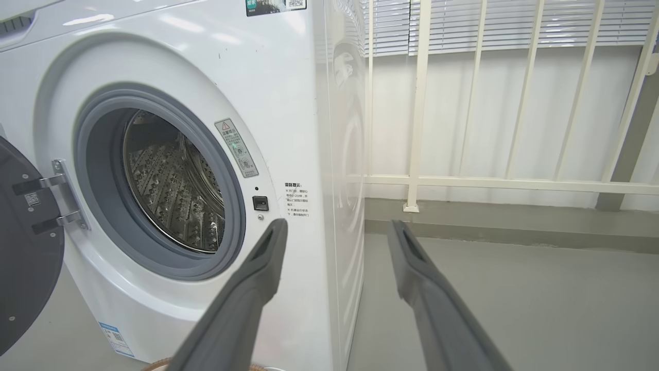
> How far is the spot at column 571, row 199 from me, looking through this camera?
about 114.1 cm
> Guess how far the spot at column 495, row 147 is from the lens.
about 107.3 cm
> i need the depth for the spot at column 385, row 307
about 73.9 cm
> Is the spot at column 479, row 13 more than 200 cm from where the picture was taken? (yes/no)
no
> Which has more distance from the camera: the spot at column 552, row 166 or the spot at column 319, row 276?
the spot at column 552, row 166
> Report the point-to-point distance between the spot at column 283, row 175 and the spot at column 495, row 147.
about 110.9 cm
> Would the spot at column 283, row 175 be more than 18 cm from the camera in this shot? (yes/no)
yes
